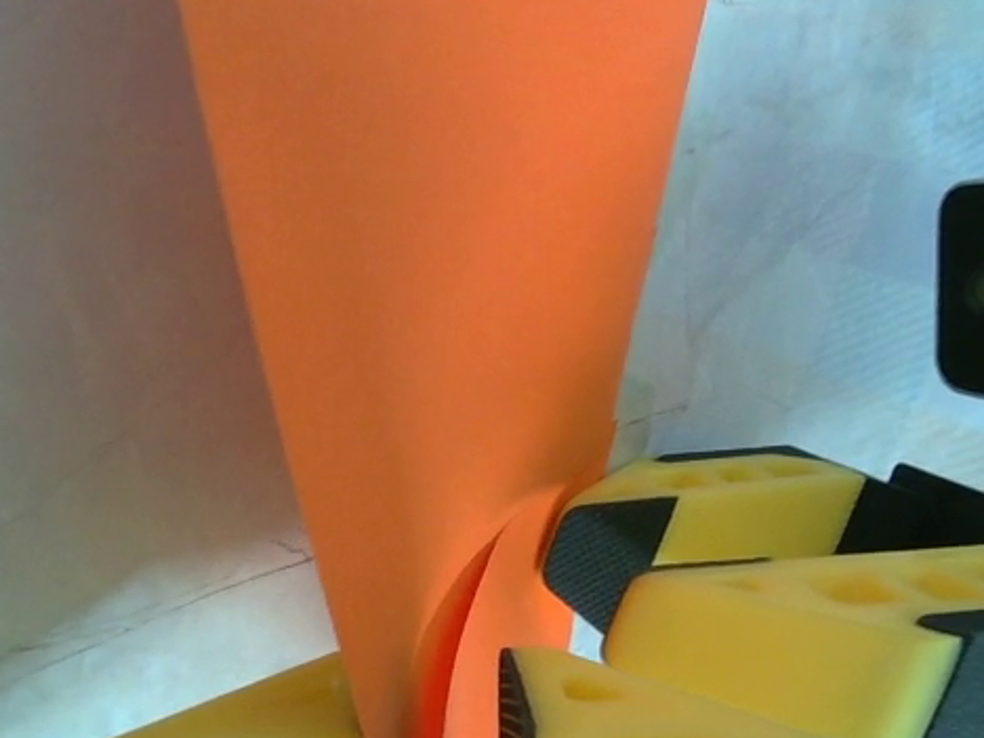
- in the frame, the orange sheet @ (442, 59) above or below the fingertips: above
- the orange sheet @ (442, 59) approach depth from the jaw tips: 3cm
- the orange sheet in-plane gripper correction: left: 0cm and up: 6cm
